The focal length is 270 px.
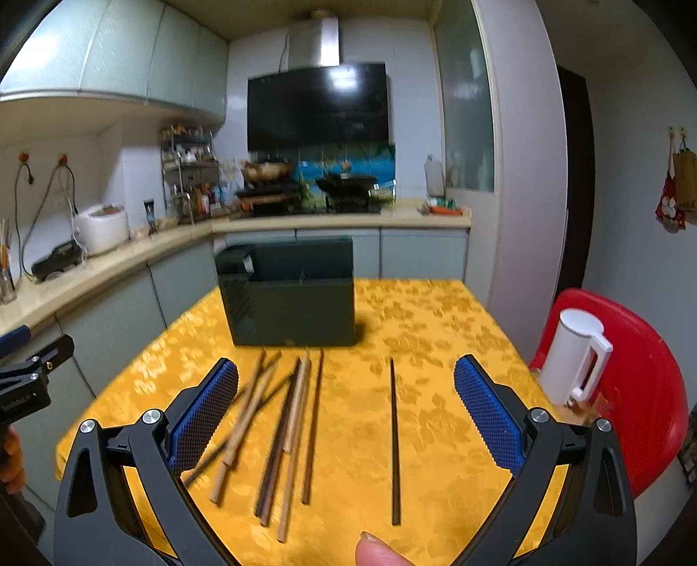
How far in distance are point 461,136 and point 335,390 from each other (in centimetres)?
127.5

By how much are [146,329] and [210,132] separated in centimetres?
137.8

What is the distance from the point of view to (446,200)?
141.9cm

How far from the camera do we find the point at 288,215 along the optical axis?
3.894 ft

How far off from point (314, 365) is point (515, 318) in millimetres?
855

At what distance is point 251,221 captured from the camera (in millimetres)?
1141

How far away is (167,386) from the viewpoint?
31.1cm

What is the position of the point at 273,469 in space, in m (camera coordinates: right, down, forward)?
(-0.072, 0.181, 0.209)

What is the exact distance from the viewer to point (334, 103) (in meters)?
1.278

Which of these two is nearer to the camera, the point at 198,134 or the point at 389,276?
the point at 389,276

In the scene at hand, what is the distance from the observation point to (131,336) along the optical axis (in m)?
0.671

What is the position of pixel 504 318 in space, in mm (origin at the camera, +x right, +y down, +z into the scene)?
(590, 133, 888)

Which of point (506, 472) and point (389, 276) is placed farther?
point (389, 276)

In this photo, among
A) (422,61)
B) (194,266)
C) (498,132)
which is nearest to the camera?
(498,132)

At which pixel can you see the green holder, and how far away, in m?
(292, 299), 0.387 m

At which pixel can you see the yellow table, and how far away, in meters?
(440, 314), 0.510 meters

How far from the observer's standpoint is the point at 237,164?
1567 millimetres

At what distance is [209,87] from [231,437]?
6.076 ft

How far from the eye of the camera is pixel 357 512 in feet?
0.558
